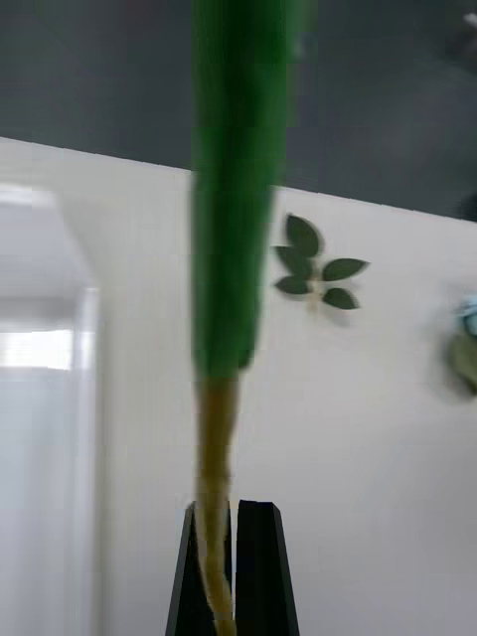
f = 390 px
What's the camera's distance to the spot at column 318, row 543?
1. 7.6 cm
2. 16.4 cm
3. 35.5 cm
3
Tell me how far into the scene the spot at column 269, row 250 sits, measured from the camera.
1. 47.7 cm
2. 25.1 cm
1
What's the straight distance from the spot at column 431, row 496 over to the spot at column 48, row 526?
1. 18.5 cm
2. 37.9 cm
2
Which sits closer to the camera, the spot at column 425, row 364 or the spot at column 172, row 541, in this frame?
1. the spot at column 172, row 541
2. the spot at column 425, row 364
1
distance from camera to the spot at column 48, row 526?
1. 28.2 cm
2. 4.0 cm
3. 7.6 cm
4. 14.7 cm
1
What depth would a depth sensor at the camera report for the spot at column 127, row 395?
1. 20.0 cm
2. 11.5 cm
3. 6.7 cm
4. 34.6 cm
4
Depth to the spot at column 431, row 496, please.
1. 67.5 cm
2. 42.0 cm
2
